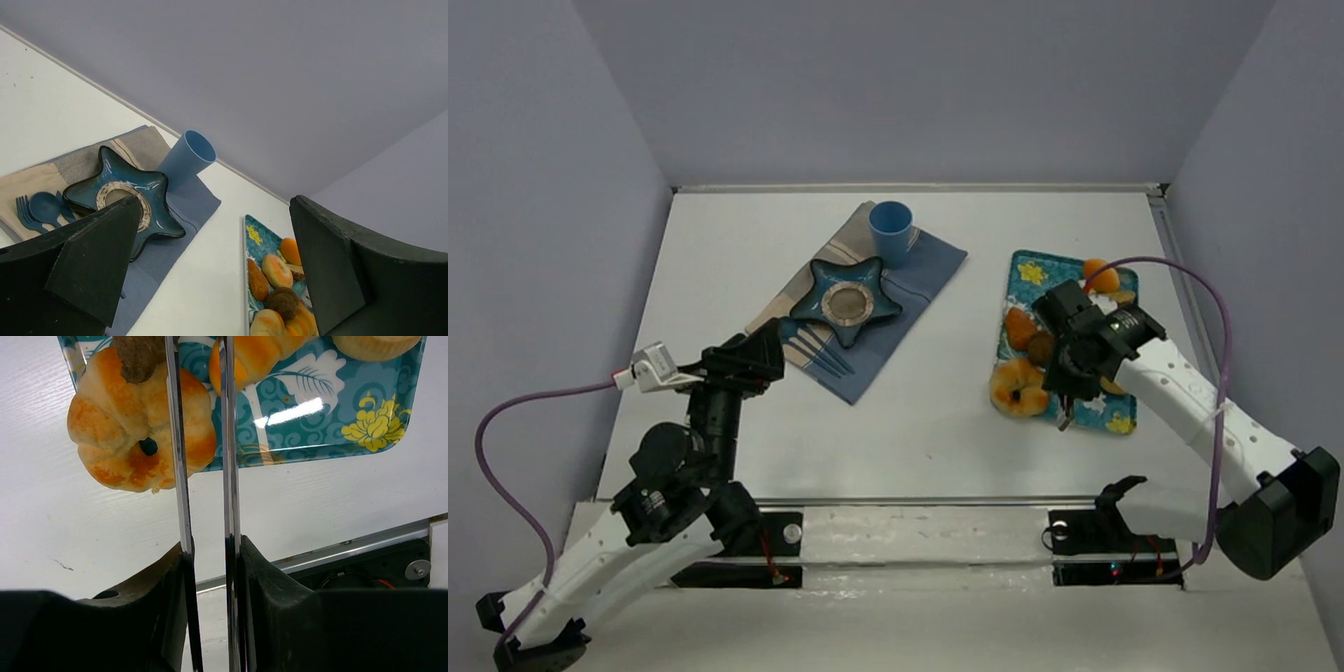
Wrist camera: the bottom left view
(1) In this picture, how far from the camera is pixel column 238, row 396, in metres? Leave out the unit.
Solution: 0.226
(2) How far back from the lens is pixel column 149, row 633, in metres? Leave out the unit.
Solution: 0.061
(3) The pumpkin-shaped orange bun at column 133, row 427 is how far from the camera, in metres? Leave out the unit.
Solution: 0.189
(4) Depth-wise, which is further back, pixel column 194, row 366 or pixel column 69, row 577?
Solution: pixel column 69, row 577
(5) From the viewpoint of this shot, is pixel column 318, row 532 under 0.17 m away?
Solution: No
